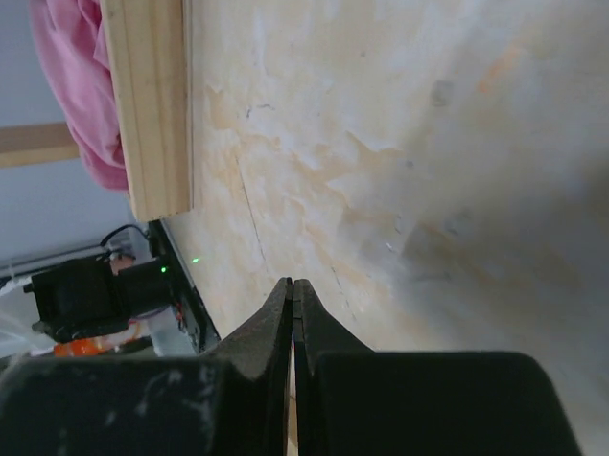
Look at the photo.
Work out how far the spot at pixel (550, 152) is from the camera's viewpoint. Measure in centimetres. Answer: 8.7cm
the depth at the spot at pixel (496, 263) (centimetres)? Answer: 10.6cm
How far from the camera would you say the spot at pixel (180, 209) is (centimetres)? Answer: 35.6cm
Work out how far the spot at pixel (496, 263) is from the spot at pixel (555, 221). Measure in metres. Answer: 0.021m
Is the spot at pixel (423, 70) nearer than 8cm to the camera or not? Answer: no
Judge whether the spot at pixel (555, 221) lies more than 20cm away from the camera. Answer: no
